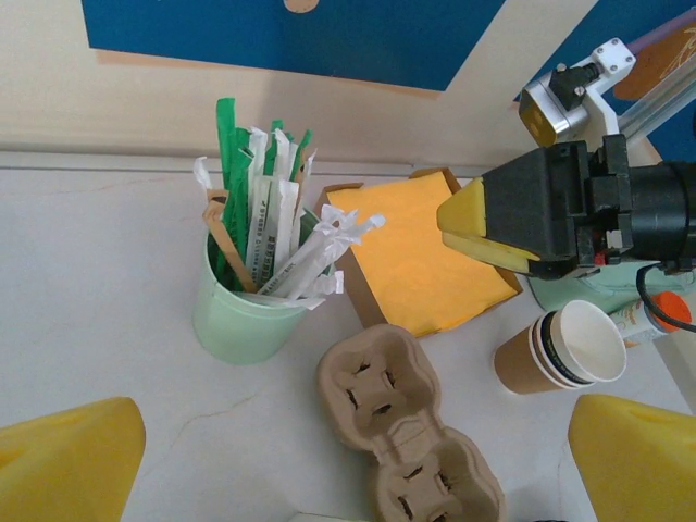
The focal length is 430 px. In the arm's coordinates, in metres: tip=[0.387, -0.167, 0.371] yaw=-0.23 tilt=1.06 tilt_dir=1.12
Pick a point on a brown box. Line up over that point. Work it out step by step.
Brown box: at (359, 290)
Spot straight below the gripper: (211, 502)
Error right in the image ≈ 0.128 m
Error up in the image ≈ 0.215 m
Image right, in the arm's axes = (cos(yaw), sin(yaw)) = (cos(-0.23), sin(-0.23)) = (0.974, -0.228)
Image up, in the arm's axes = (-sin(yaw), cos(yaw)) = (0.228, 0.974)
Move = error right · image right + error up · image up = 0.128 · (0.974, -0.228) + 0.215 · (0.228, 0.974) = (0.174, 0.180) m
Goal = tip + move = (0.387, -0.167) + (0.174, 0.180) = (0.561, 0.013) m
Distance to move = √(0.174² + 0.180²) = 0.250 m
Lined up already (within 0.02 m)? 0.250 ≥ 0.02, so no
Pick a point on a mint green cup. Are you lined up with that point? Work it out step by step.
Mint green cup: at (243, 332)
Spot straight below the gripper: (211, 502)
Error right in the image ≈ -0.001 m
Error up in the image ≈ 0.120 m
Image right, in the arm's axes = (cos(yaw), sin(yaw)) = (cos(-0.23), sin(-0.23)) = (0.974, -0.228)
Image up, in the arm's axes = (-sin(yaw), cos(yaw)) = (0.228, 0.974)
Move = error right · image right + error up · image up = -0.001 · (0.974, -0.228) + 0.120 · (0.228, 0.974) = (0.026, 0.117) m
Goal = tip + move = (0.387, -0.167) + (0.026, 0.117) = (0.413, -0.050) m
Distance to move = √(0.026² + 0.117²) = 0.120 m
Lined up (within 0.02 m)? 0.120 ≥ 0.02, so no
